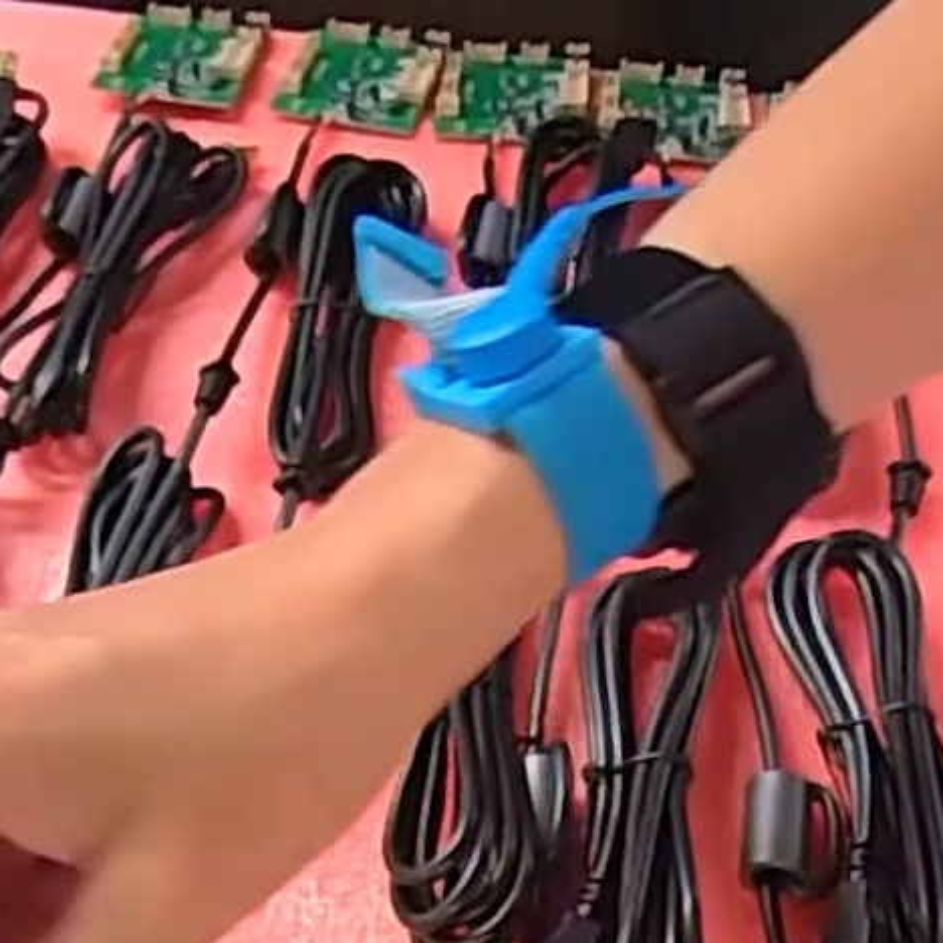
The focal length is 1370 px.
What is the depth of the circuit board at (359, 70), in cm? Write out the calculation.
Edges: (292, 67), (435, 89)
True span ≈ 5.8 cm
Apparent span = sqrt((435 - 292)^2 + (89 - 67)^2) = 145 px
Distance from the camera = focal length * true span / apparent span = 1370 * 5.8 / 145 = 54.8 cm
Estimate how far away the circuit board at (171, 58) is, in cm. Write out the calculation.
Edges: (110, 47), (256, 64)
True span ≈ 5.9 cm
Apparent span = sqrt((256 - 110)^2 + (64 - 47)^2) = 147 px
Distance from the camera = focal length * true span / apparent span = 1370 * 5.9 / 147 = 55.0 cm
